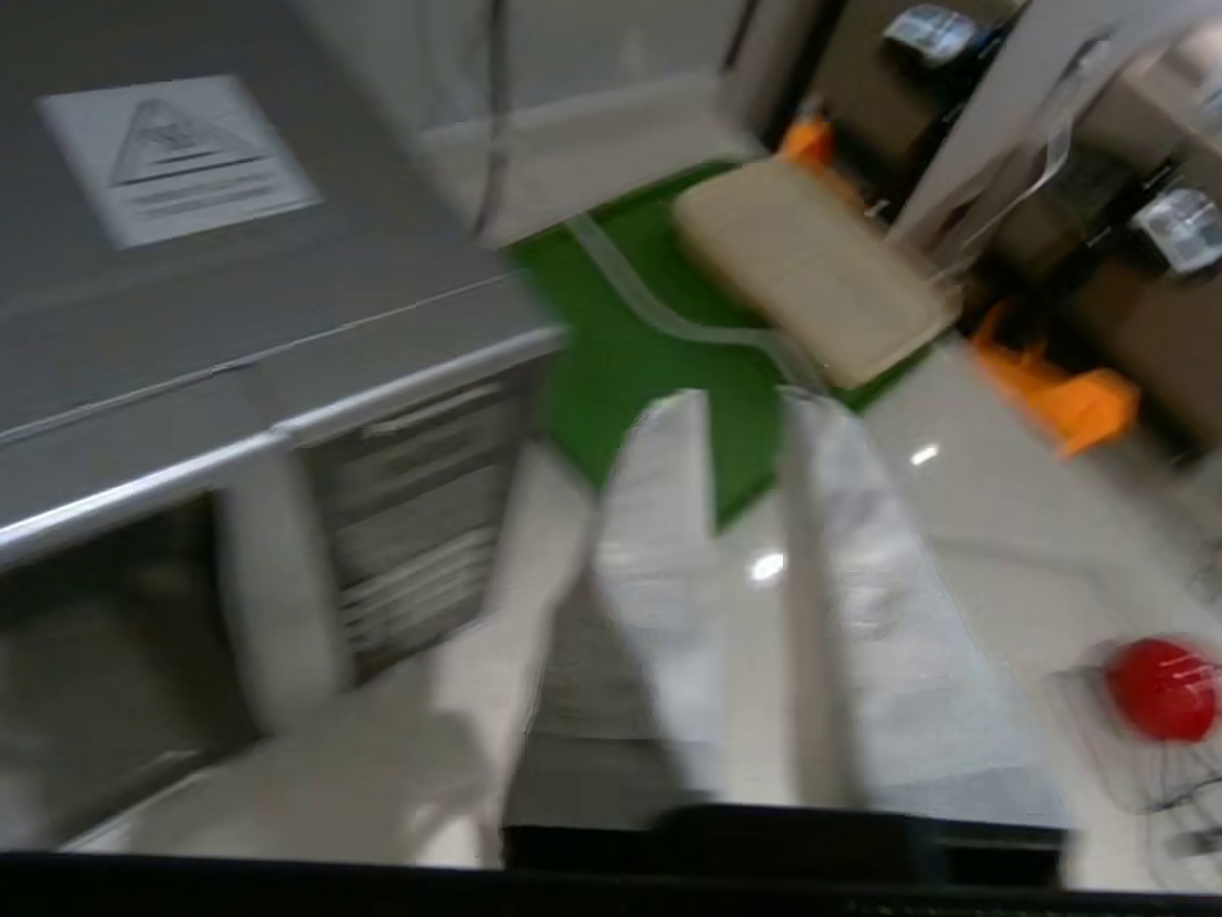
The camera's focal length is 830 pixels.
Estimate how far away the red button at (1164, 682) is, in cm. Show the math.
Real size ≈ 7.5 cm
Endpoints: (1164, 639), (1164, 743)
Size in the image = 743 - 639 = 104 px
Depth = focal length * real size / size in the image = 830 * 7.5 / 104 = 59.9 cm
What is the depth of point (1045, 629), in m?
0.66
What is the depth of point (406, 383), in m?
0.27
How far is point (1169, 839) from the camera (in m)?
0.58
